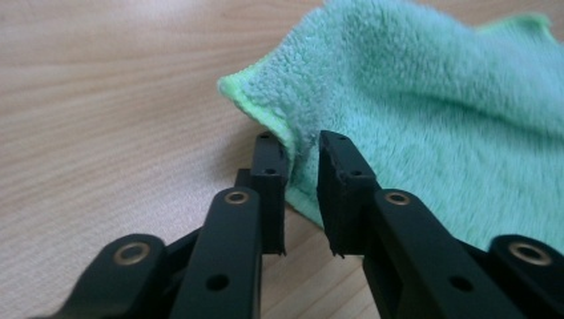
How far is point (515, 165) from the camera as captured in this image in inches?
5.62

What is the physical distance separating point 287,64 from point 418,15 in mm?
67

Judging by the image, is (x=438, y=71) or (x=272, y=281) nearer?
(x=272, y=281)

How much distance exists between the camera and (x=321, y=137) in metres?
0.10

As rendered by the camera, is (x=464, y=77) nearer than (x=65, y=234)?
No

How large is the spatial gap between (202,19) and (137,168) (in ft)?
0.27

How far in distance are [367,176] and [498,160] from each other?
10.6 cm

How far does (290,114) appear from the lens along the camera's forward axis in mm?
105

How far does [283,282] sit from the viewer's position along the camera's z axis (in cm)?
10.3

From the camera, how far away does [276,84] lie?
0.10 metres

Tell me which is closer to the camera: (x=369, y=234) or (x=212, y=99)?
(x=369, y=234)

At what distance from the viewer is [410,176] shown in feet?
0.41

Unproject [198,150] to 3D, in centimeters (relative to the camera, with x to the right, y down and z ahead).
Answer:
(-3.3, -0.4, 11.6)

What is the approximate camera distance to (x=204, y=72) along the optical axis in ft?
0.43

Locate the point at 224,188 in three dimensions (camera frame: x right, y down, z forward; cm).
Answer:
(-2.2, 1.1, 11.2)

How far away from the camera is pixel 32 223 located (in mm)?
94

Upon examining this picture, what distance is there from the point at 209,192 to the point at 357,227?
58 mm

